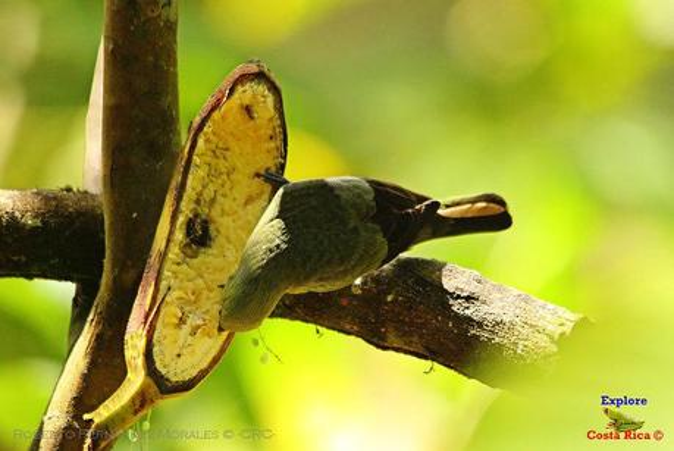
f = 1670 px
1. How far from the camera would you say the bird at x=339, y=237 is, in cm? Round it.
Looks like 80 cm.
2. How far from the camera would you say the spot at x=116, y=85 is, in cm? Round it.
Looks like 78 cm.
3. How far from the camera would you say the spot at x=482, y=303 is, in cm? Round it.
Looks like 81 cm.
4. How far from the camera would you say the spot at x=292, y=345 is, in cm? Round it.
Looks like 105 cm.
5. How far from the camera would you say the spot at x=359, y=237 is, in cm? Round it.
Looks like 81 cm.
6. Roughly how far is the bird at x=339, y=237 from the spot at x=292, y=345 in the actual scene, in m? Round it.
About 0.26 m.
